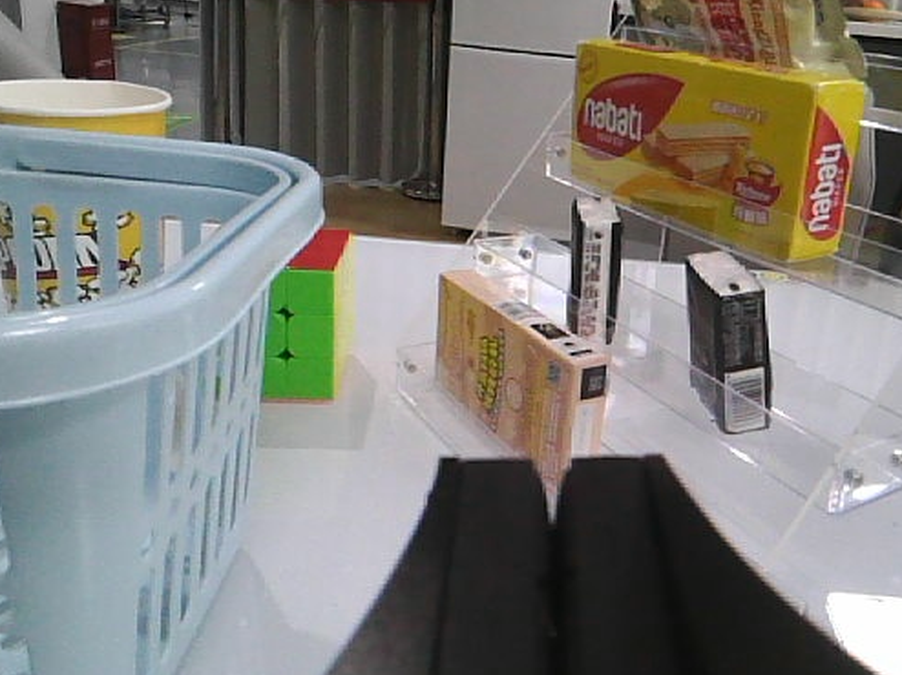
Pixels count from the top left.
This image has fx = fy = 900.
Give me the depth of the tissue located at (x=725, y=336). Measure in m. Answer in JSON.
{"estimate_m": 0.40}

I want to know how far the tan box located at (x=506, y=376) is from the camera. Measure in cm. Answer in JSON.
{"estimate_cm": 51}

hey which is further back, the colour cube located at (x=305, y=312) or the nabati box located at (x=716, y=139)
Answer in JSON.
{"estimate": "colour cube"}

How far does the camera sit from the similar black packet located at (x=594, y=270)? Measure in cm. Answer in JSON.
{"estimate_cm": 50}

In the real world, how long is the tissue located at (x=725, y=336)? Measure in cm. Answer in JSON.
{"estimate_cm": 9}

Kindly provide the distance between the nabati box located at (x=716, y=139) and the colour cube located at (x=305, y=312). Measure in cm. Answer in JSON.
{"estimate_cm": 27}

